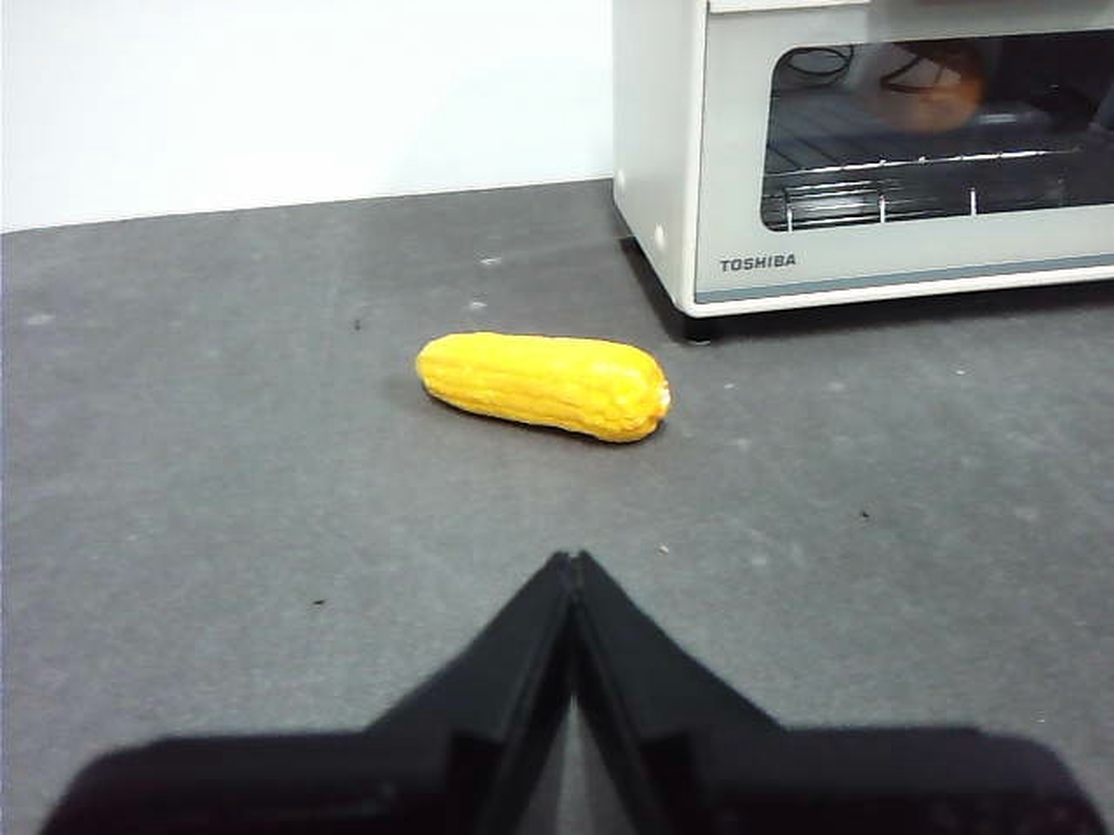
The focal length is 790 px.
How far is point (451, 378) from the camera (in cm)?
39.0
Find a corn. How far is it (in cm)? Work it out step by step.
Pixel: (601, 390)
Opposite edges: (534, 423), (552, 338)
Apparent span = sqrt((552 - 534)^2 + (423 - 338)^2) = 87 px
Real span: about 4.1 cm
Depth = focal length * real span / apparent span = 790 * 4.1 / 87 = 37.2 cm
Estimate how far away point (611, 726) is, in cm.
8.6
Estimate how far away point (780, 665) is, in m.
0.262
